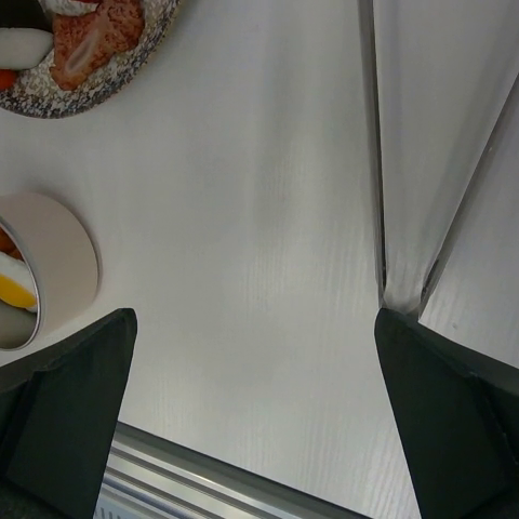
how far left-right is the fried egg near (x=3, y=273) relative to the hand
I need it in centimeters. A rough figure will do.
left: 19 centimeters
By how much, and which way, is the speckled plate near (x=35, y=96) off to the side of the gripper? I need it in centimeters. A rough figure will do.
left: 16 centimeters
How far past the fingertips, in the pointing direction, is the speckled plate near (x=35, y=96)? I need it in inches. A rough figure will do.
~8 inches
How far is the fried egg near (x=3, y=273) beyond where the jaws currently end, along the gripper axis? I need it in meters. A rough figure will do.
~0.12 meters
